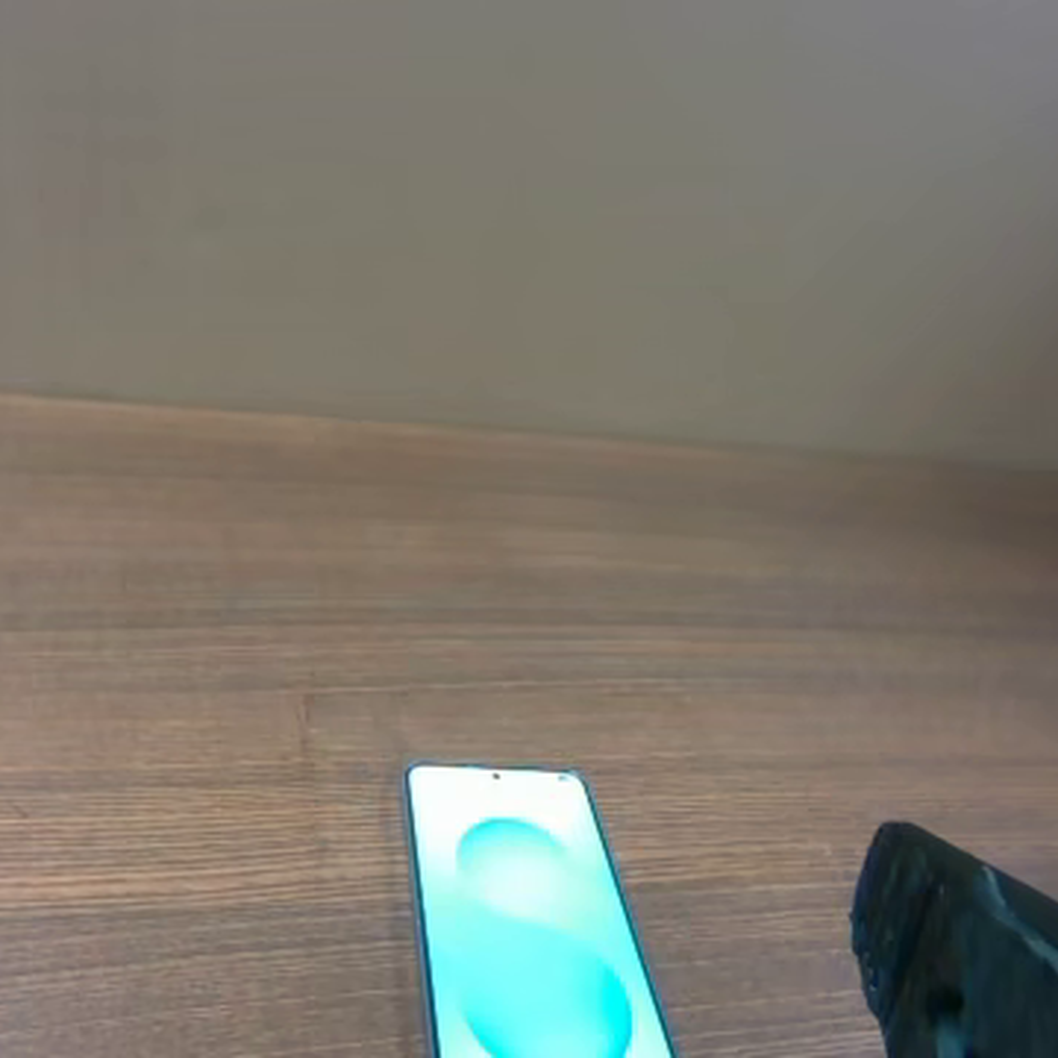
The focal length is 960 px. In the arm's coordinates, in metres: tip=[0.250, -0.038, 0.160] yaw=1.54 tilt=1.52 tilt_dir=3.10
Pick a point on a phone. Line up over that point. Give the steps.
Phone: at (536, 980)
Going straight down, the gripper lands: below the picture
Gap right in the picture ≈ 0.069 m
Gap up in the picture ≈ 0.119 m
Picture right, in the arm's axes = (cos(yaw), sin(yaw)) = (cos(1.54), sin(1.54)) = (0.031, 1.000)
Picture up, in the arm's axes = (-sin(yaw), cos(yaw)) = (-1.000, 0.031)
Move = gap right × picture right + gap up × picture up = 0.069 × (0.031, 1.000) + 0.119 × (-1.000, 0.031) = (-0.117, 0.073) m
New position = tip + move = (0.250, -0.038) + (-0.117, 0.073) = (0.133, 0.035) m
Distance to move = √((-0.117)² + 0.073²) = 0.138 m
Already lined up (within 0.02 m)? 0.138 ≥ 0.02, so no
